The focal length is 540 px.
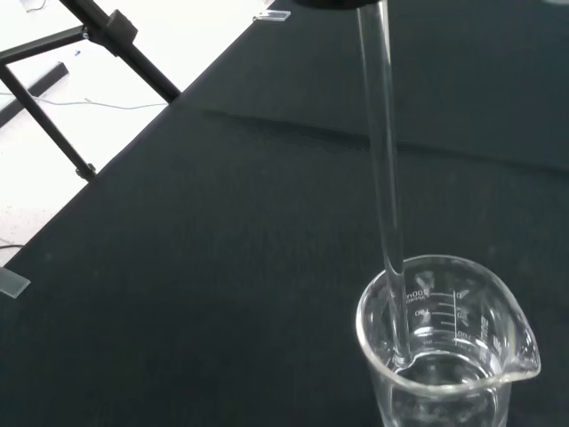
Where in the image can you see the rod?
(382, 168)

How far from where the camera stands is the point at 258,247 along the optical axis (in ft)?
1.364

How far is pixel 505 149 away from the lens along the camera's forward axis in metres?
0.428

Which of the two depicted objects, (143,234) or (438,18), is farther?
(438,18)

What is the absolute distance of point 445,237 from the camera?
0.383 m

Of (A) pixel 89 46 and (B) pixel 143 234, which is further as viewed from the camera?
(A) pixel 89 46

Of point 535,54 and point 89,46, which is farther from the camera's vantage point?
point 89,46

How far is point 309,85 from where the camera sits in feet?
1.804

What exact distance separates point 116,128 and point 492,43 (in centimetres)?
158.5

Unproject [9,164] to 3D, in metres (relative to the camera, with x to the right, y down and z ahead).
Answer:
(-0.999, -0.181, 1.973)

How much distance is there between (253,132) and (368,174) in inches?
5.18

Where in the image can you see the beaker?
(444,351)

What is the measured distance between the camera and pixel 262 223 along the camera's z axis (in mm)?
432

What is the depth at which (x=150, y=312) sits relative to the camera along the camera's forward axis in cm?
39.7

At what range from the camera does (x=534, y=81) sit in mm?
477

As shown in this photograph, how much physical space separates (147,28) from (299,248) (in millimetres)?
2212

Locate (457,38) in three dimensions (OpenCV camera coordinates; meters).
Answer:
(0.171, -0.176, 0.548)

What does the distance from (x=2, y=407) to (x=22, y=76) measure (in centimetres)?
224.1

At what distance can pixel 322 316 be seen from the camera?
362mm
